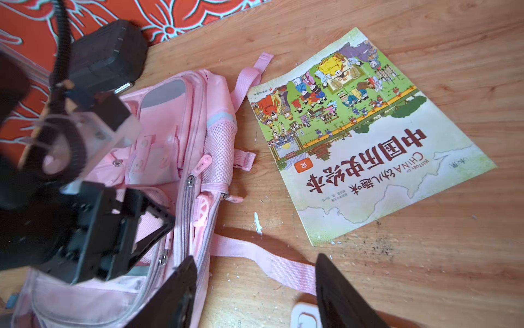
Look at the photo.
Prompt: If you push the picture book sideways from its right side, as seen from the camera, does it move away from the gripper or toward the gripper?
Response: toward the gripper

Prompt: Which way does the picture book travel if it's shoved inward, toward the photo's middle, right or left?
Response: left

